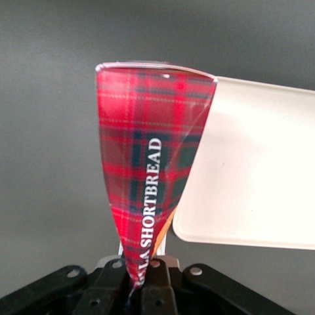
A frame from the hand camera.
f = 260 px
Give the depth of the tray at (275, 170) relative to the camera. (Unit: cm) Roughly is fine.
42 cm
Please report the distance between the lens and the spot at (6, 150). (Unit: cm) Roughly is fine.
38 cm
Could you estimate how far the spot at (58, 63) is from the camera (cm)? Roughly is fine.
35 cm
Tell me the distance between the spot at (6, 150) and the tray at (275, 170). (Unit: cm) Roughly is fine.
42 cm
